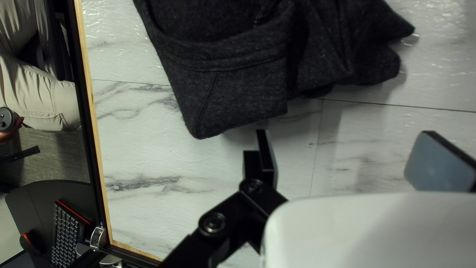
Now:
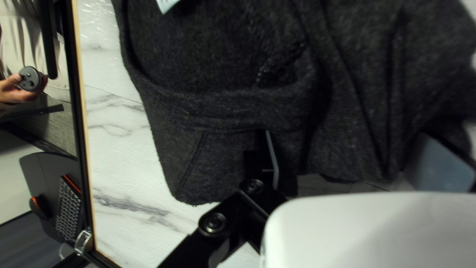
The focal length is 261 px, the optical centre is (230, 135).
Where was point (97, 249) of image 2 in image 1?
[111, 241]
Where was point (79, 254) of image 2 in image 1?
[94, 249]
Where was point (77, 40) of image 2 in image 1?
[82, 42]
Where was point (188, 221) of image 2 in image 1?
[198, 179]
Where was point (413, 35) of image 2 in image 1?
out of view
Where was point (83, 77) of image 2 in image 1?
[90, 73]
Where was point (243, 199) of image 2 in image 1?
on the gripper
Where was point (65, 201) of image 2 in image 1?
[61, 228]
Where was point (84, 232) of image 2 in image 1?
[97, 228]
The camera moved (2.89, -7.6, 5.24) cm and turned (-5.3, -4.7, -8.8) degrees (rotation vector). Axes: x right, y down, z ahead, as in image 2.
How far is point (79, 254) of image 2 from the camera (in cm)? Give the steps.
Match in image 1: (94, 249)
Lens distortion: small
Corrected for the turn = (94, 249) rotated by (5.3, 4.7, 8.8) degrees = (111, 199)
Shift in y = 199 - 254 = -55 px
Pixels from centre = 199 - 135 = 64 px
Depth = (focal length × move down - pixels from centre × move ahead) / shift = (261 × (-7.6) - 64 × 5.24) / (-55) = (-1983.6 - 335.36) / (-55) = -2318.96 / (-55) = 42.2 cm
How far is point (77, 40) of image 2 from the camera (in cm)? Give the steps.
Match in image 1: (82, 42)
Lens distortion: small
Corrected for the turn = (82, 42) rotated by (5.3, 4.7, 8.8) degrees = (121, -2)
Shift in x = 121 - 77 = 44 px
Pixels from centre = 121 - 230 = -109 px
Depth = (focal length × move right - pixels from centre × move ahead) / shift = (261 × 2.89 - (-109) × 5.24) / 44 = (754.29 - (-571.16)) / 44 = 1325.45 / 44 = 30.1 cm
